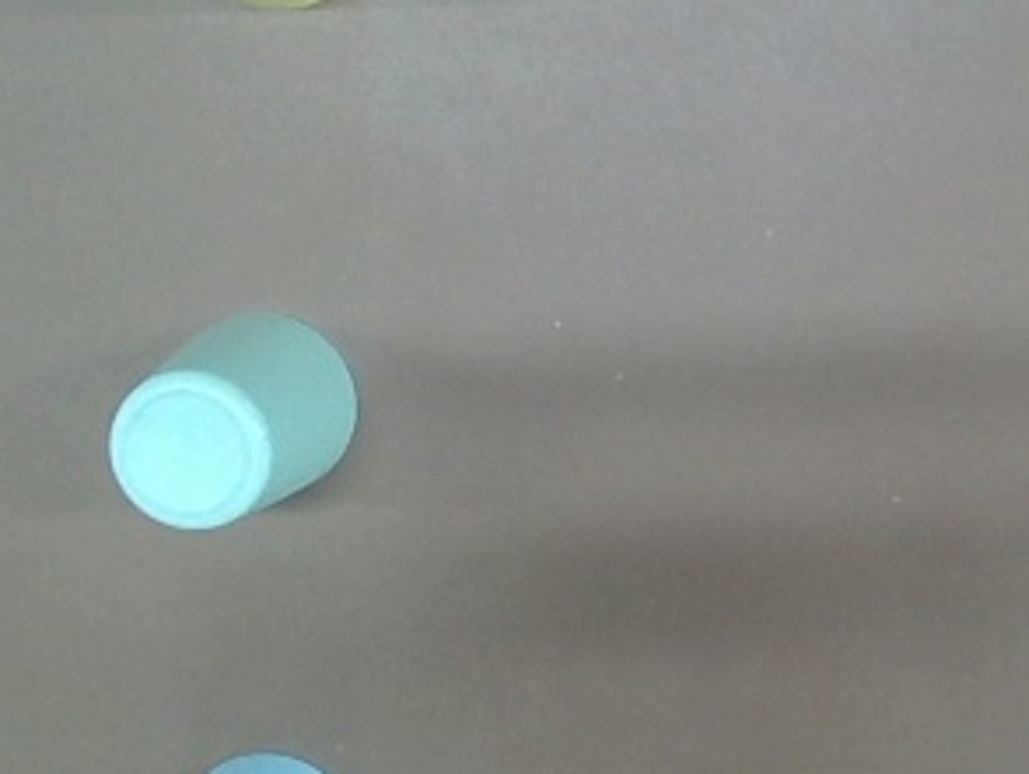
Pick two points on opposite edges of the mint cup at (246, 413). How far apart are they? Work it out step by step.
Real size ≈ 9.9 cm
Edges: (117, 478), (346, 364)
Size in pixels = √((346 − 117)² + (478 − 364)²) = 256 px
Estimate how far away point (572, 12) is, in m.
0.523
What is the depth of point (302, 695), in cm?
56.6
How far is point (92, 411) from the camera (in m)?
0.547
